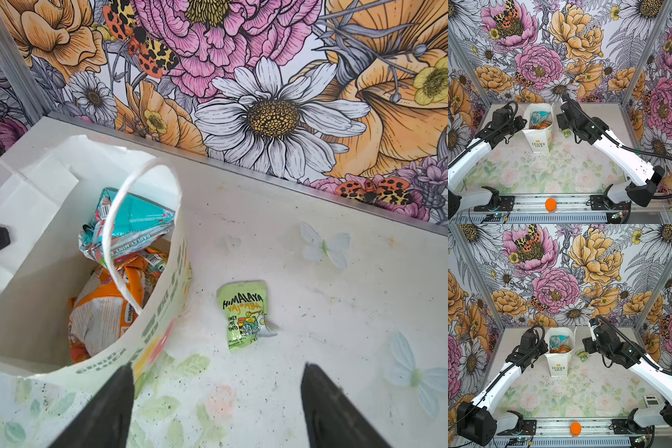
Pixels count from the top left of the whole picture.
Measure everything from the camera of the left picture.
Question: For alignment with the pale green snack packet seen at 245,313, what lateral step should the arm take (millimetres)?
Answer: right by 49 millimetres

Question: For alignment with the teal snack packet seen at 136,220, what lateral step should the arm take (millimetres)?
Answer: left by 86 millimetres

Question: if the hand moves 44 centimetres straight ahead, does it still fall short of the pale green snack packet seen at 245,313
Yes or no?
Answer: no

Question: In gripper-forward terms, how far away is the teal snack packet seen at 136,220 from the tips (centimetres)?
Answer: approximately 19.7 centimetres

